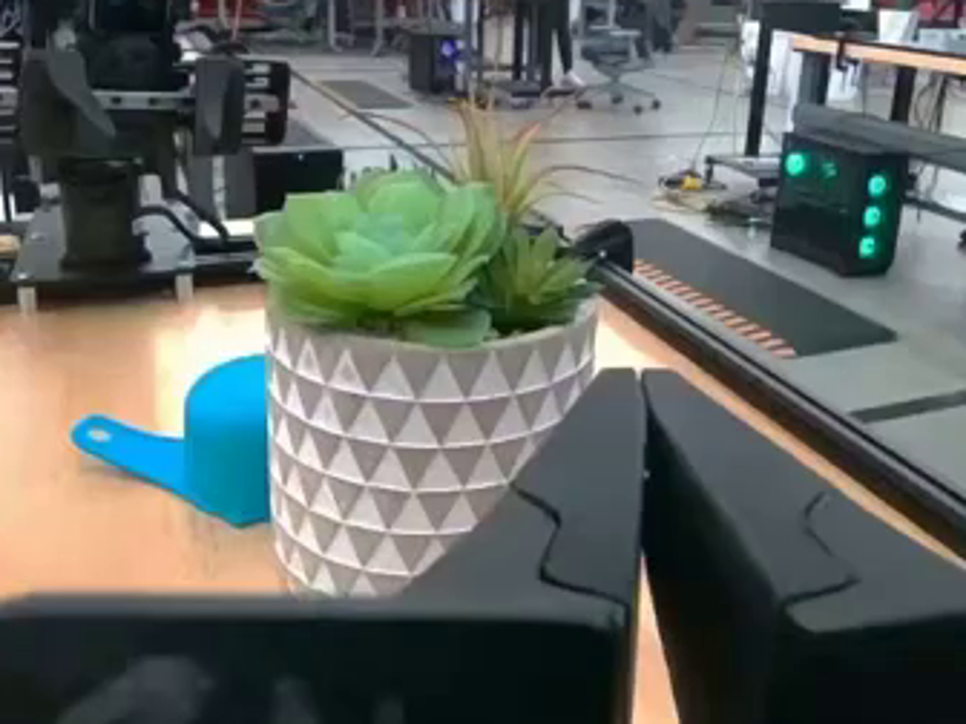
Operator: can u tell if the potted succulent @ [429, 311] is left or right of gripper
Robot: Left
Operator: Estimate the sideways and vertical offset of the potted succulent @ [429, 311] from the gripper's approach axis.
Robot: Left 4.9 centimetres / down 7.0 centimetres
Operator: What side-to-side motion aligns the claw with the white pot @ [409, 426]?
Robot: Left 5.6 centimetres
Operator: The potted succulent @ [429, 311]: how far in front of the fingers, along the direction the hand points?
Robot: 19.4 centimetres
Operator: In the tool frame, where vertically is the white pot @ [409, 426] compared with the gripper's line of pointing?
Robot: Down 10.6 centimetres
